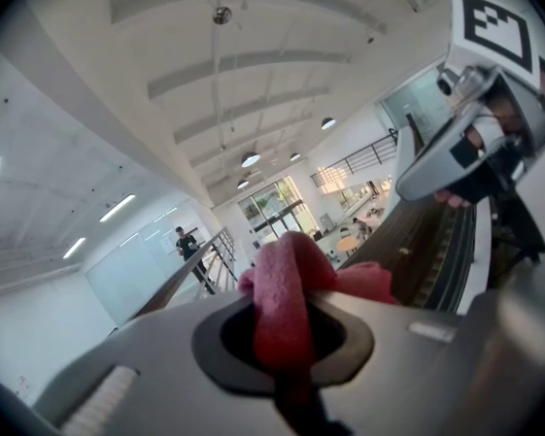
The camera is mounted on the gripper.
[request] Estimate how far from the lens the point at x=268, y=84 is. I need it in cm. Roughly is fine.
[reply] 304 centimeters.
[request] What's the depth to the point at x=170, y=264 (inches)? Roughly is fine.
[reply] 152 inches.
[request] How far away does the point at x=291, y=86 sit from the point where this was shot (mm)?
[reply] 3503 millimeters.
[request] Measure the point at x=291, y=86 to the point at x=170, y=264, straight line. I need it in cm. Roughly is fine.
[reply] 660 centimeters.
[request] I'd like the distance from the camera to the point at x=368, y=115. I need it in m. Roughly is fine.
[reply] 3.91 meters.
